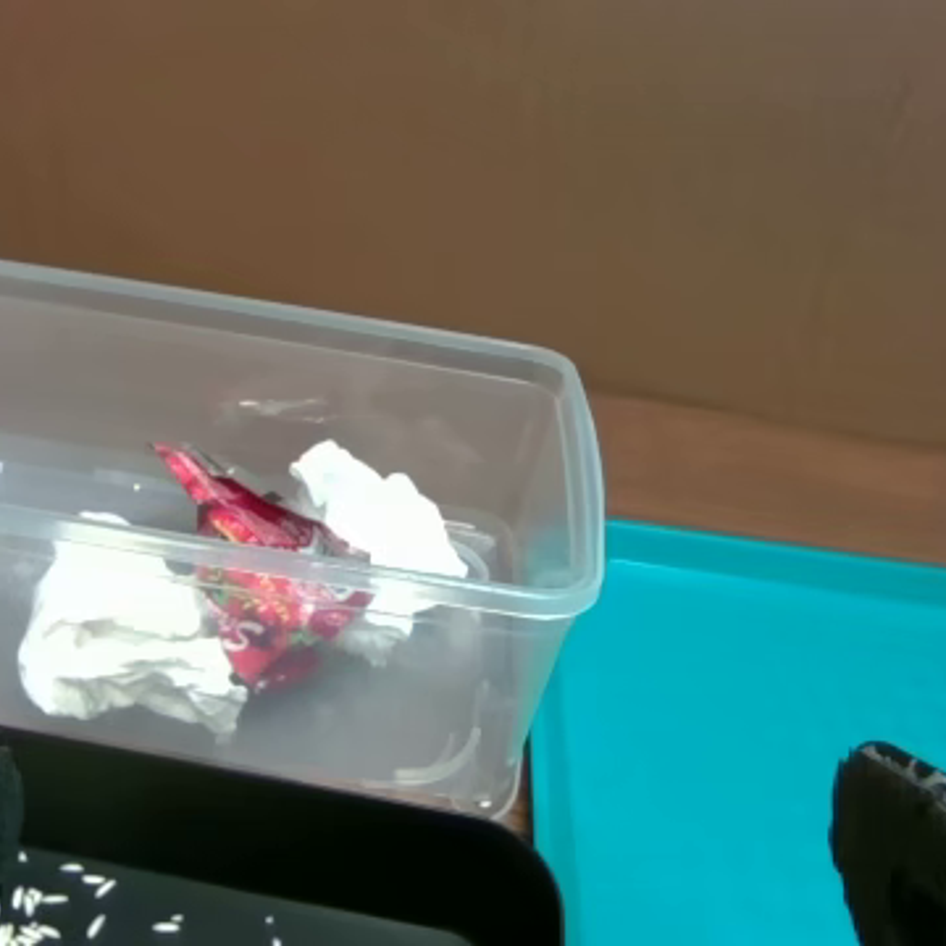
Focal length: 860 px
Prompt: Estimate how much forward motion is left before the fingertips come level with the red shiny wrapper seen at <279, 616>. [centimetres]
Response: 12.9

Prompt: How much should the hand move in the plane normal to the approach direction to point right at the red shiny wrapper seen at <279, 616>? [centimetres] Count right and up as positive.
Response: [-4.2, -7.0]

